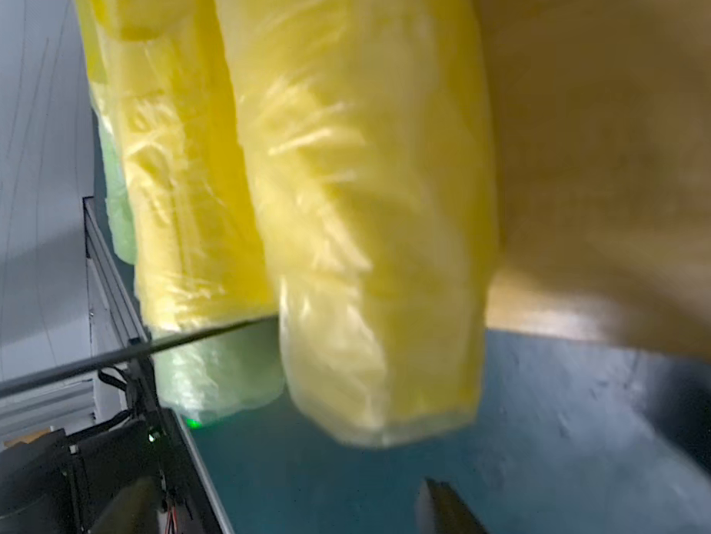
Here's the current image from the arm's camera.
**Depth comparison between pixel (612, 165) and pixel (222, 399): which is farther? Tell me briefly.**
Pixel (222, 399).

**What's the distance from my viewpoint to pixel (14, 518)? Tell me briefly.**
Close to 28.8 cm.

**For pixel (468, 468) and pixel (669, 195), whose distance to the camera is larger? Tell me briefly.**
Pixel (468, 468) is the more distant one.

**I'm checking: pixel (9, 225) further than 84 cm from the camera?**
No.

**i need the depth for pixel (14, 485)
Tell me briefly.**
Roughly 29.0 cm from the viewpoint.

**Determine the distance from pixel (14, 518) to pixel (14, 485). Tell me briefly.**
Around 1.7 cm, point to point.

**How far does pixel (612, 165) sit from pixel (9, 225)? Tell me briefly.**
It's about 62.7 cm.

